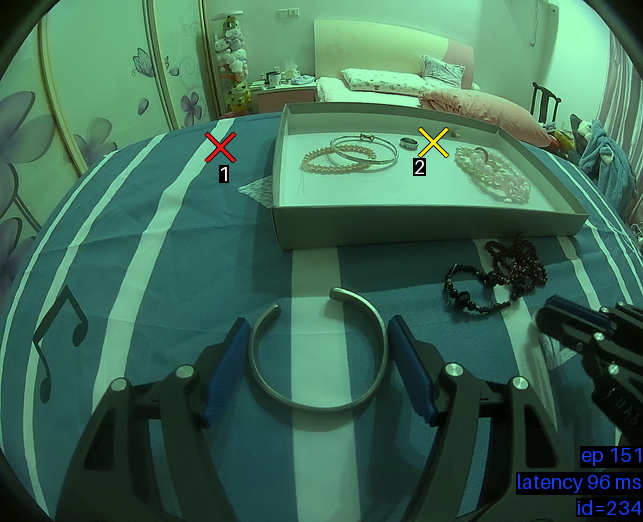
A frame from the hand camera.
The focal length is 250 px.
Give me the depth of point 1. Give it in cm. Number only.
25.8

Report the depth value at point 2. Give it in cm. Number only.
26.4

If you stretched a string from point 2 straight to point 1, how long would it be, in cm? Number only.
26.5

